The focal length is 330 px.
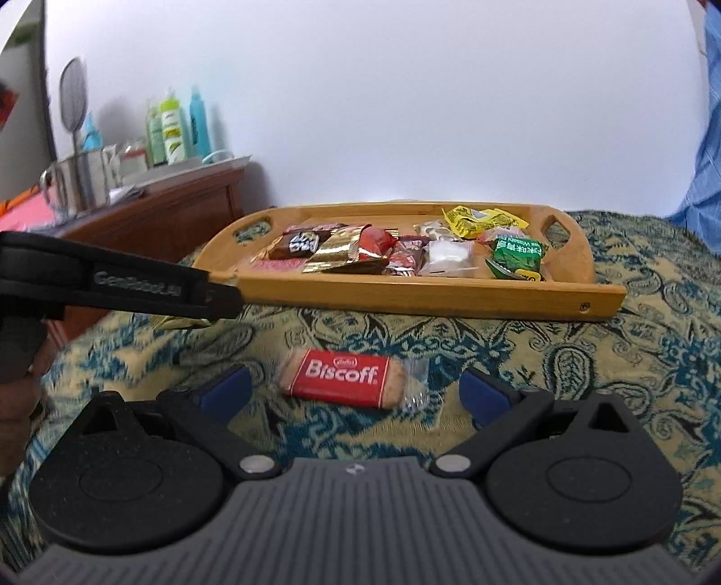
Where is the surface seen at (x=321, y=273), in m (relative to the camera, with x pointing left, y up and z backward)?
(0.025, 0.009, -0.238)

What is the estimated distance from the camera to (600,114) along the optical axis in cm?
44.1

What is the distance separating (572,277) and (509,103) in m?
0.45

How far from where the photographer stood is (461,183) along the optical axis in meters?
0.59

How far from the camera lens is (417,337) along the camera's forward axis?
0.667 feet

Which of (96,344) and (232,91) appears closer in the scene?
(96,344)

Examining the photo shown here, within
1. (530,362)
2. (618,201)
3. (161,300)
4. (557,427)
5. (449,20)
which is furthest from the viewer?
(618,201)

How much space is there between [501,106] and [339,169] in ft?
1.12

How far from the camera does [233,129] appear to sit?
26.56 inches

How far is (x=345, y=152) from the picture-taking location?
63.3 centimetres

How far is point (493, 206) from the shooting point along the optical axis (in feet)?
1.32

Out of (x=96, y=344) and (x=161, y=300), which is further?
(x=96, y=344)

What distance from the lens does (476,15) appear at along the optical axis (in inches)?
17.01

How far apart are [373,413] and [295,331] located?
0.09m

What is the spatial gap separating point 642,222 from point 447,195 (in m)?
0.38

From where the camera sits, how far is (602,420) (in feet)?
0.22

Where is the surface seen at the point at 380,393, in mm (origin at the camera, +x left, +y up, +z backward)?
(-12, -53, -159)
